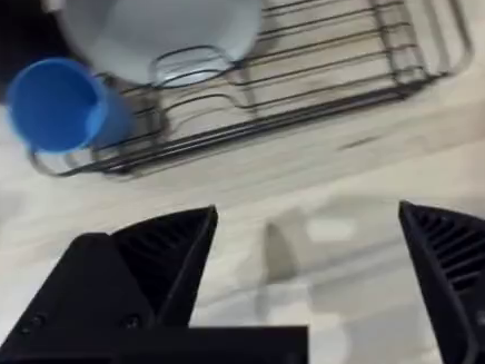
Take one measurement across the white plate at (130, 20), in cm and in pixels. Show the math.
Actual size ≈ 17.5 cm
Edges: (66, 33), (257, 33)
Size in pixels = 257 - 66 = 191 px
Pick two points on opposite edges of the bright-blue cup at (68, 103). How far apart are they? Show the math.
Actual size ≈ 8.2 cm
Edges: (61, 58), (75, 149)
Size in pixels = √((75 - 61)² + (149 - 58)²) = 92 px
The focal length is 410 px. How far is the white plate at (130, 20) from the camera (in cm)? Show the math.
Depth = focal length × actual size / size in pixels = 410 × 17.5 / 191 = 37.6 cm
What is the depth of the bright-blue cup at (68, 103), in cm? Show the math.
Depth = focal length × actual size / size in pixels = 410 × 8.2 / 92 = 36.5 cm
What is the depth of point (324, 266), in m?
0.43
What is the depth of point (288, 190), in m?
0.44
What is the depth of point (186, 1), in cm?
38.1
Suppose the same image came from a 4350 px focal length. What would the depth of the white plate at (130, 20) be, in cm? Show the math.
Depth = focal length × actual size / size in pixels = 4350 × 17.5 / 191 = 398.6 cm
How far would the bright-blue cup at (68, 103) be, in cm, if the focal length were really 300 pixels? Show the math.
Depth = focal length × actual size / size in pixels = 300 × 8.2 / 92 = 26.7 cm
